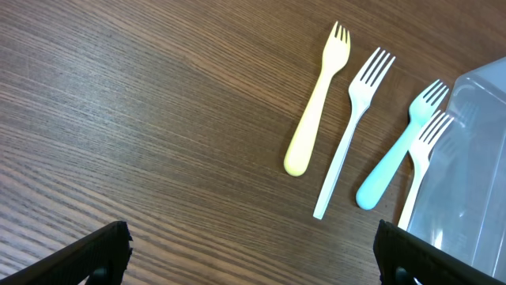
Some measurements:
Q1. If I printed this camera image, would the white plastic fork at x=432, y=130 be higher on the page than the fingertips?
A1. yes

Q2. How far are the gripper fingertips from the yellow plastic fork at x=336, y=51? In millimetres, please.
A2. 209 millimetres

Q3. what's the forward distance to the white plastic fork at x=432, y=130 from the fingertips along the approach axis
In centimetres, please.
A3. 17.9 centimetres

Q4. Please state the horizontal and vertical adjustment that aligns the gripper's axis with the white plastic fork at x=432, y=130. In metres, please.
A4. right: 0.191 metres, then down: 0.034 metres

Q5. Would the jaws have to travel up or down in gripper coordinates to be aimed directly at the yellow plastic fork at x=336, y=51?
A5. up

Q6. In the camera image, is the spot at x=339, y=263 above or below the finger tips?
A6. below

